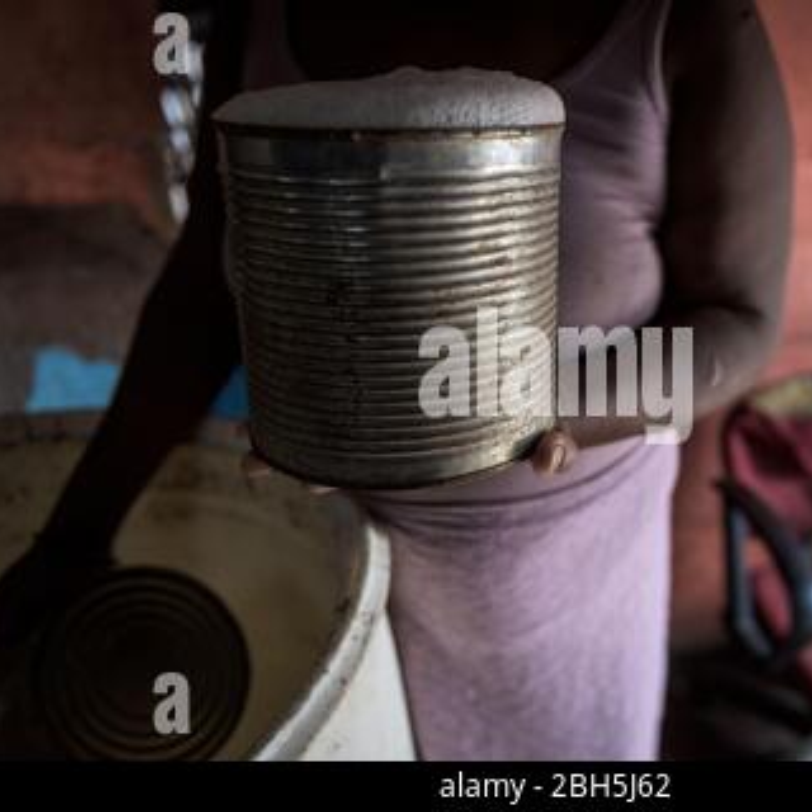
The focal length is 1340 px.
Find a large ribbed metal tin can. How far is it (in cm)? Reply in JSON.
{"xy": [386, 290], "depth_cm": 62.7}
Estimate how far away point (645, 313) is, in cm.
87.0
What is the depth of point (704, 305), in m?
0.858
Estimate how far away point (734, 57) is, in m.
0.784
